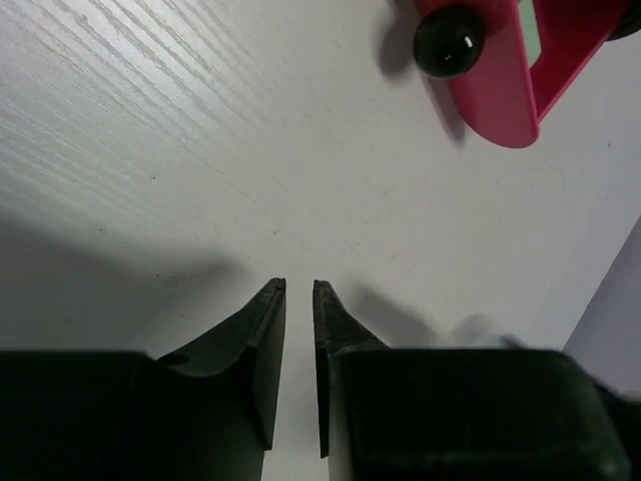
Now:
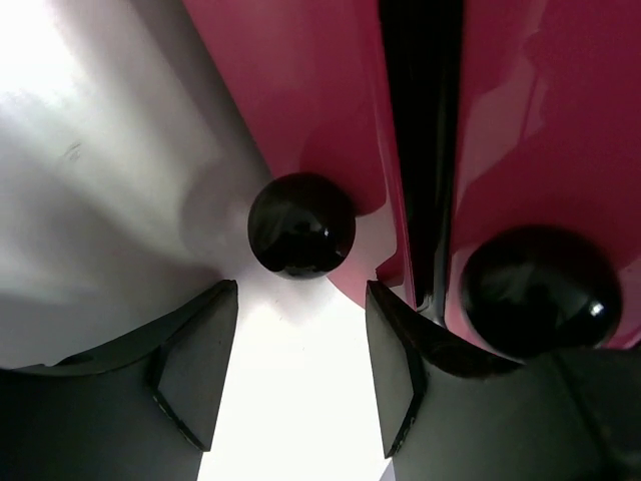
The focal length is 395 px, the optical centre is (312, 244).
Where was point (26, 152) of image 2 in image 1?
out of view
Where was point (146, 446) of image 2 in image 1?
on the gripper
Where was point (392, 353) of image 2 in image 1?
on the gripper
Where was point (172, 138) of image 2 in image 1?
out of view
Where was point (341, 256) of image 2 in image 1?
moved
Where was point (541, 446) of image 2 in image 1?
on the gripper
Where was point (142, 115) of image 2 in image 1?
out of view
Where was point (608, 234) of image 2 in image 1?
out of view
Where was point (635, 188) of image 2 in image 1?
out of view
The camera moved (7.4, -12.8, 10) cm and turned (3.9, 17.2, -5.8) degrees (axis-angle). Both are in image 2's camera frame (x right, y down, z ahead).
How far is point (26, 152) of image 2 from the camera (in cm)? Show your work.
Match in image 1: out of view, so can't triangulate
Depth ≈ 8.3 cm
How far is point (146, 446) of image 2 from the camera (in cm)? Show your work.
Match in image 1: it moves with the camera, so can't triangulate
Depth ≈ 7.4 cm
